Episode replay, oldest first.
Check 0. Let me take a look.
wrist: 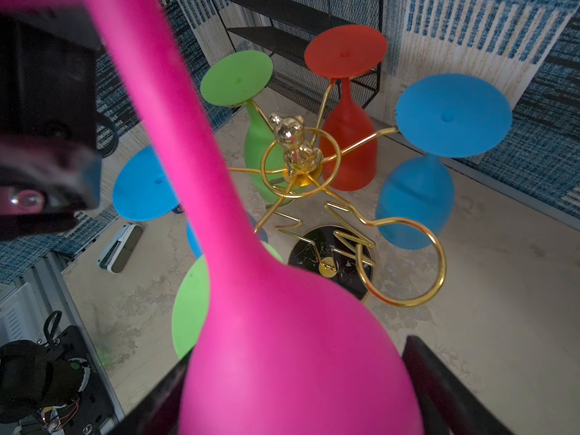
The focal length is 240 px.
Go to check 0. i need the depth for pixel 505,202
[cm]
Roughly 42 cm

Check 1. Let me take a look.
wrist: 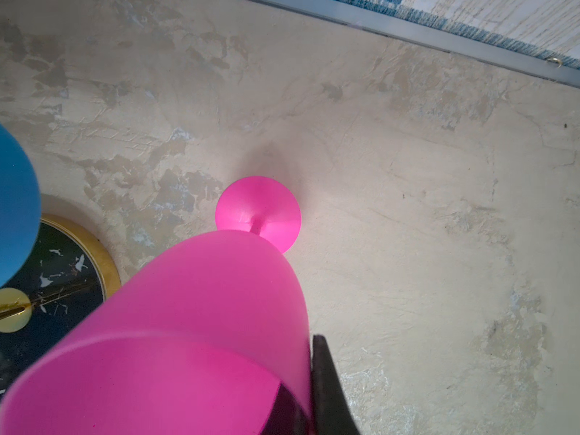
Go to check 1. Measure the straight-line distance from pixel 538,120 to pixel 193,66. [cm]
Roughly 40 cm

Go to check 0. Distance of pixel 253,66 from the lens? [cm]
Roughly 25 cm

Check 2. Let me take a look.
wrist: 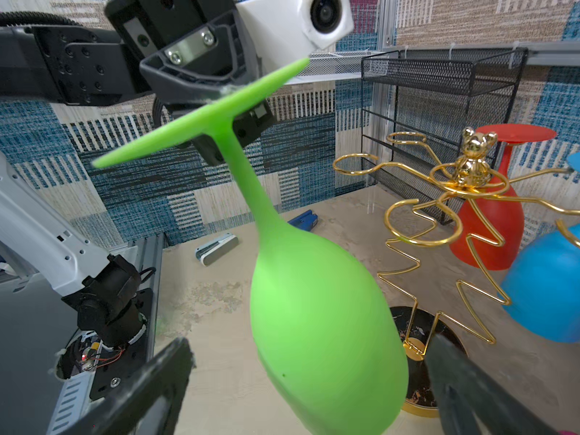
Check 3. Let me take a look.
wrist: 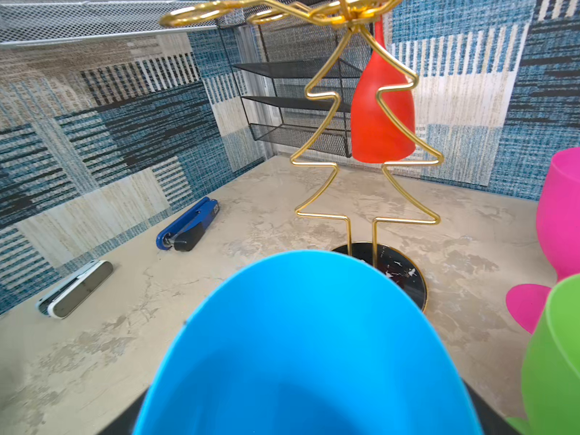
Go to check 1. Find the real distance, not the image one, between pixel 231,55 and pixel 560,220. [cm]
Roughly 42 cm

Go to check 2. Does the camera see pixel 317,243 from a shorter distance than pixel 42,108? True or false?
True

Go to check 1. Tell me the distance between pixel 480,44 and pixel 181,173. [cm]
Roughly 38 cm

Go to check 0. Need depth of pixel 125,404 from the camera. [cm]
Roughly 44 cm

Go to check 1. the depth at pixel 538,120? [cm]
Roughly 27 cm

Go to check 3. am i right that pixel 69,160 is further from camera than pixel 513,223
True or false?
True

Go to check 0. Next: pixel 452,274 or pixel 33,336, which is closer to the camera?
Pixel 452,274

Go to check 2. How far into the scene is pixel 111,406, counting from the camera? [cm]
Roughly 7 cm

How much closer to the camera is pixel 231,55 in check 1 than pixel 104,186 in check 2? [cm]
39 cm

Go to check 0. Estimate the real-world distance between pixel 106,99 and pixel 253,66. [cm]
Roughly 49 cm

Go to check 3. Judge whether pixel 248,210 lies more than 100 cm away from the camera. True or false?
False

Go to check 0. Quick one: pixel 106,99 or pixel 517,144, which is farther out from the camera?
Pixel 106,99

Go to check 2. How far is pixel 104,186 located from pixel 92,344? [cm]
Roughly 36 cm

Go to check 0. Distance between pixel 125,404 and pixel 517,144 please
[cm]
Roughly 80 cm

